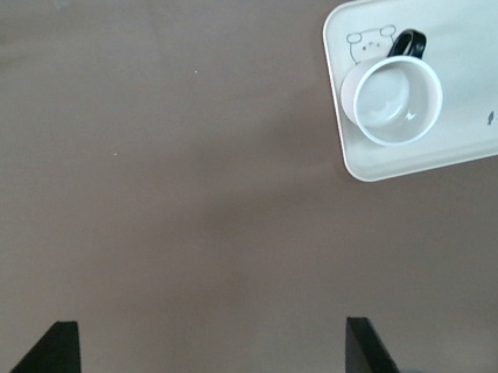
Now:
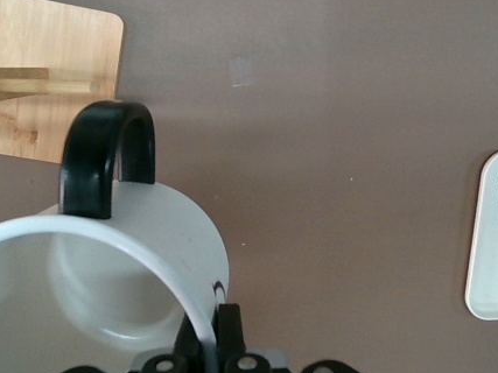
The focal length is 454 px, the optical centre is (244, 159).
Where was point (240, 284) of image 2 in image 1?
[124, 191]
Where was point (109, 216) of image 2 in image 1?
moved
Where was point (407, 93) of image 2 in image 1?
out of view
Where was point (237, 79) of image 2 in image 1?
[60, 3]
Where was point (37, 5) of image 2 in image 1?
out of view
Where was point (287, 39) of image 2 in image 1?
out of view
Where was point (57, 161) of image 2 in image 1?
out of view
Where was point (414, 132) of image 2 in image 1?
[243, 11]
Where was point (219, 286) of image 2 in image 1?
moved
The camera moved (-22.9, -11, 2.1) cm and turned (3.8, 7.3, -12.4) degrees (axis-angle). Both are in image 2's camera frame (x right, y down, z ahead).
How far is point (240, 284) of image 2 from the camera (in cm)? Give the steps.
Same point in image 1: (124, 191)
Lens distortion: small
Without the rotation = (124, 191) rotated by (-3.8, -7.3, 12.4) degrees = (52, 189)
Shift in x = 52 − 240 = -188 px
Pixels from centre = 52 − 244 = -192 px
Depth = (focal length × move right − pixels from centre × move ahead) / shift = (454 × (-22.9) − (-192) × 2.1) / (-188) = (-10396.6 − (-403.2)) / (-188) = -9993.4 / (-188) = 53.2 cm
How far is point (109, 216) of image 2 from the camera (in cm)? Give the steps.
Same point in image 1: it moved, so can't triangulate
Depth by eye ≈ 13.9 cm
